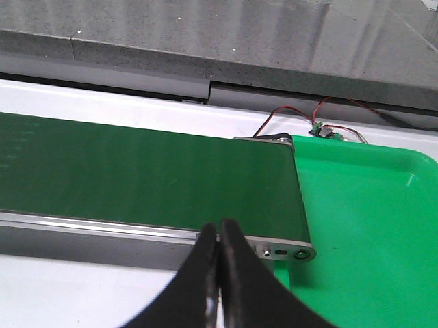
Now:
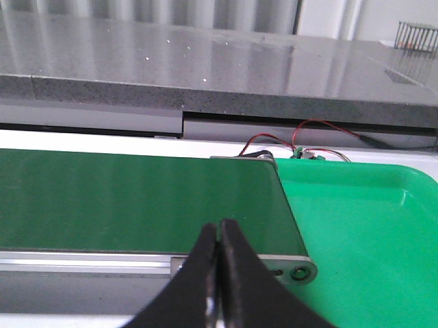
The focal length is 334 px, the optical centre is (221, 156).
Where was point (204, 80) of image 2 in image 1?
[234, 49]
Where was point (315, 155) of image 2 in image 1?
[334, 131]
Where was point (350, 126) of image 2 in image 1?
[371, 104]
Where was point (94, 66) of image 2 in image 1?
[128, 27]
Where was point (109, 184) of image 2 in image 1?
[146, 158]
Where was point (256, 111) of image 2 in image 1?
[282, 85]
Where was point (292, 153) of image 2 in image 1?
[311, 127]
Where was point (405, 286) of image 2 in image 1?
[393, 266]
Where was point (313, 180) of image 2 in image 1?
[328, 158]
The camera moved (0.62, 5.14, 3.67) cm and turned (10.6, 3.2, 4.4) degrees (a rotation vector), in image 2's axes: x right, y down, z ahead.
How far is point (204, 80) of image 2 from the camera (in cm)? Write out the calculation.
In image 1: (234, 49)
Lens distortion: small
Corrected for the turn = (234, 49) rotated by (-10.6, -3.2, -4.4) degrees = (210, 114)
Disparity in y = 114 - 80 = 34 px
Pixels from centre = 114 - 156 = -42 px
Depth = (focal length · move down - pixels from centre · move ahead) / disparity = (334 · 5.14 - (-42) · 3.67) / 34 = (1716.76 - (-154.14)) / 34 = 1870.9 / 34 = 55.0 cm
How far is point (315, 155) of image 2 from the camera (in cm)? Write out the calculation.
In image 1: (334, 131)
Lens distortion: small
Corrected for the turn = (334, 131) rotated by (-10.6, -3.2, -4.4) degrees = (314, 185)
Disparity in y = 185 - 155 = 30 px
Pixels from centre = 185 - 156 = 29 px
Depth = (focal length · move down - pixels from centre · move ahead) / disparity = (334 · 5.14 - 29 · 3.67) / 30 = (1716.76 - 106.43) / 30 = 1610.33 / 30 = 53.7 cm
